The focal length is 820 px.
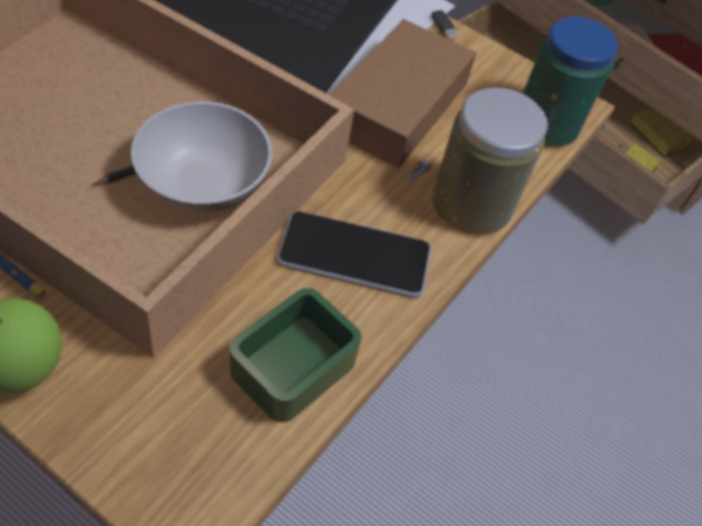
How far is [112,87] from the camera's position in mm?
884

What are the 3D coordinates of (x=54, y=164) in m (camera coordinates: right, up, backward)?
(-0.297, 0.099, -0.810)

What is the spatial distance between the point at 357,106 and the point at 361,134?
31 millimetres

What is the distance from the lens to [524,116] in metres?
0.751

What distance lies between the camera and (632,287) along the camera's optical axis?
1.749m

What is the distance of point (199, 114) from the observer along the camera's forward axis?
824mm

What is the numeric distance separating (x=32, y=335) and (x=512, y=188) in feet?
1.451

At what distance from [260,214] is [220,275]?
0.217 ft

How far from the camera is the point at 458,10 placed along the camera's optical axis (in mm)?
2246

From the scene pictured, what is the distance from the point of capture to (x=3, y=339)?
61.6cm

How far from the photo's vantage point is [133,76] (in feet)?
2.948

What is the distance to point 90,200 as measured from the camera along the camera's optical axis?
0.789 m

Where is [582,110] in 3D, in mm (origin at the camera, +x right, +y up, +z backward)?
(243, 160, -869)

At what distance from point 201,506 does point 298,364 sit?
14.7 cm
